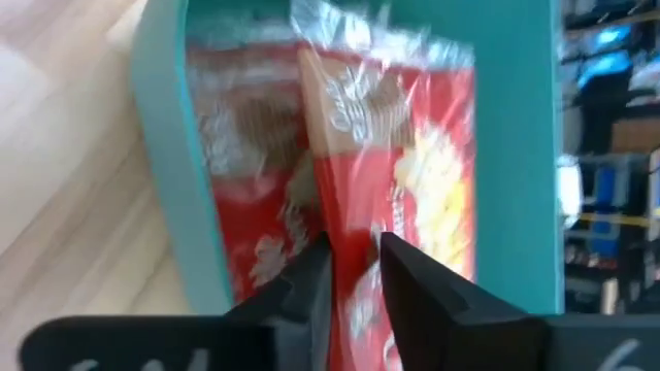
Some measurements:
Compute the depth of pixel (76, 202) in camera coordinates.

roughly 13.0 centimeters

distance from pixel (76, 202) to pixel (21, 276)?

roughly 3.1 centimeters

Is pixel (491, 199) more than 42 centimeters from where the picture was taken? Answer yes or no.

no

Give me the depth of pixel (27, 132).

roughly 11.9 centimeters

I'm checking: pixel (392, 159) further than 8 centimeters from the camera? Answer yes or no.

yes

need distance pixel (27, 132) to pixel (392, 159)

roughly 13.0 centimeters

